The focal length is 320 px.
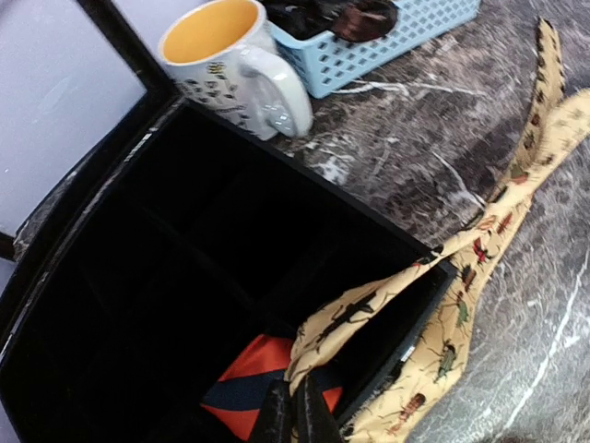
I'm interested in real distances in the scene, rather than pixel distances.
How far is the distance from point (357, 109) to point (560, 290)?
0.254 meters

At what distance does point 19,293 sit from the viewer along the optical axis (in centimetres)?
20.8

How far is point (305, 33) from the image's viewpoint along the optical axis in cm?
25.2

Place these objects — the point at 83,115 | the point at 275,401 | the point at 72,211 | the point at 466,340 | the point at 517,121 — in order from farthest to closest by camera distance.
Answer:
the point at 83,115
the point at 517,121
the point at 72,211
the point at 466,340
the point at 275,401

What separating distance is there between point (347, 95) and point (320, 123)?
44 millimetres

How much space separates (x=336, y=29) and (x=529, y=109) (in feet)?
0.734

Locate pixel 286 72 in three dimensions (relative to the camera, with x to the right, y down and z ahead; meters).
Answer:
(-0.001, -0.100, 0.195)

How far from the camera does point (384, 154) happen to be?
0.270 meters

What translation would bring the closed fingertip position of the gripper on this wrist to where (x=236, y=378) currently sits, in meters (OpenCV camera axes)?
(-0.029, 0.027, 0.057)

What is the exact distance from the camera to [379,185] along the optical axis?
26.2cm

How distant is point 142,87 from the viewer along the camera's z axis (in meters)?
0.226

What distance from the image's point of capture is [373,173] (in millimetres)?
267

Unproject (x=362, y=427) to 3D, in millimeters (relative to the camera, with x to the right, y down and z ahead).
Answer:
(39, 106, 137)

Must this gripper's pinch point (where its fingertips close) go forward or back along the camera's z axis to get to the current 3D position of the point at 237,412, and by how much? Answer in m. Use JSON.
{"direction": "forward", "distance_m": 0.052}

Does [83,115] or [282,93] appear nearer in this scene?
[282,93]

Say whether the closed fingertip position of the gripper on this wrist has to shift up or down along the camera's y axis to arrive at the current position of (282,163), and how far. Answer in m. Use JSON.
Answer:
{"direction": "up", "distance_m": 0.092}

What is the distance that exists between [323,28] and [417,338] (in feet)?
0.808

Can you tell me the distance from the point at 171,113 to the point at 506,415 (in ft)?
1.204

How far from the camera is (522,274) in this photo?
0.686 ft

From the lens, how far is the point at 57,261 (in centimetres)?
21.7

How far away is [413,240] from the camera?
0.165 m

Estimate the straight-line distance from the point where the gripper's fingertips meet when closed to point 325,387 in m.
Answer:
0.065

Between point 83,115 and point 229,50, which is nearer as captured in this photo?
point 229,50

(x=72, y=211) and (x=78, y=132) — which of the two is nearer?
(x=72, y=211)

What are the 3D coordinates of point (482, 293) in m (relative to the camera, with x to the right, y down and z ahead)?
(0.154, 0.056, 0.213)

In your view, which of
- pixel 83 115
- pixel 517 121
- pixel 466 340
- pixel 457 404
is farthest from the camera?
pixel 83 115

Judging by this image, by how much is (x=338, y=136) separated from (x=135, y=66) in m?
0.189
